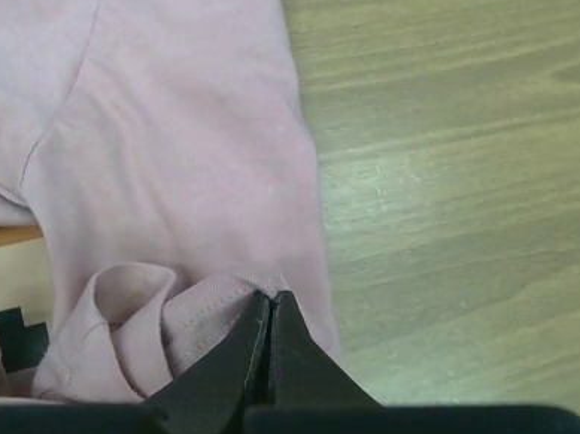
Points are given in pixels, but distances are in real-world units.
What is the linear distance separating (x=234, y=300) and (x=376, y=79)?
0.384ft

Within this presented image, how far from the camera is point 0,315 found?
0.191 m

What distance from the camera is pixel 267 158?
0.665 feet

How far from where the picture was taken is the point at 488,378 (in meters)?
0.227

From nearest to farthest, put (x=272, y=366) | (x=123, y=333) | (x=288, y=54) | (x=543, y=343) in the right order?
(x=272, y=366) → (x=123, y=333) → (x=288, y=54) → (x=543, y=343)

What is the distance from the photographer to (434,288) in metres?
0.225

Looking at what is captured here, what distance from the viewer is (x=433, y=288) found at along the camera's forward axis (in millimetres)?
225

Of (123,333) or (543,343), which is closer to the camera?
(123,333)

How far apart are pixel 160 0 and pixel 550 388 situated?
0.685 ft

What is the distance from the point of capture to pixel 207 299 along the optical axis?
155 millimetres

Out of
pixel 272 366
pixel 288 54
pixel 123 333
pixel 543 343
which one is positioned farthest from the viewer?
pixel 543 343

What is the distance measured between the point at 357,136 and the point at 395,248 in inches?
1.78

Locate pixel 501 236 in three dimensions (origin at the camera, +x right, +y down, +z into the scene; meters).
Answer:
(0.084, 0.008, 0.232)

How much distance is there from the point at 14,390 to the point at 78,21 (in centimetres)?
12.2

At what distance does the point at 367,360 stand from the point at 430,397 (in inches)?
1.15

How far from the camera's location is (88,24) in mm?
197

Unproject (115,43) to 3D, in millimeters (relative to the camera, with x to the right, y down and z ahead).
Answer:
(-58, -58, 197)

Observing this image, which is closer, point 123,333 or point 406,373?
point 123,333

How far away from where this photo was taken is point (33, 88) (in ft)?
0.621

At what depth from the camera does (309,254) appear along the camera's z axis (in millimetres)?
205

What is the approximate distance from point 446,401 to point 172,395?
0.174m

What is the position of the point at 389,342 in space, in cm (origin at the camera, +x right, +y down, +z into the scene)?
(3.8, 4.8, 22.1)
